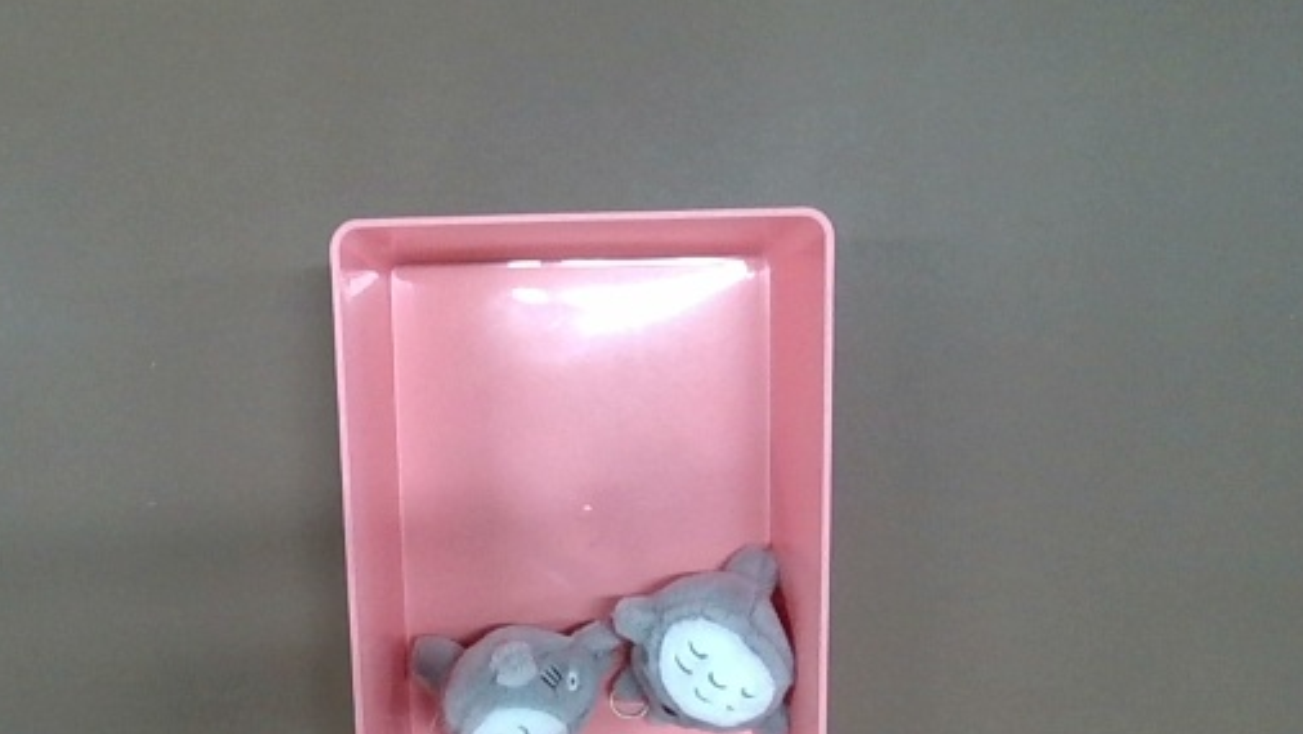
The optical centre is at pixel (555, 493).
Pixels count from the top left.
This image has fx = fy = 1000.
### Along the camera axes (x right, y down, z forward), how far is the small grey plush toy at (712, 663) from the camera in each direction? Give signed values in mm.
(84, 90, 531)

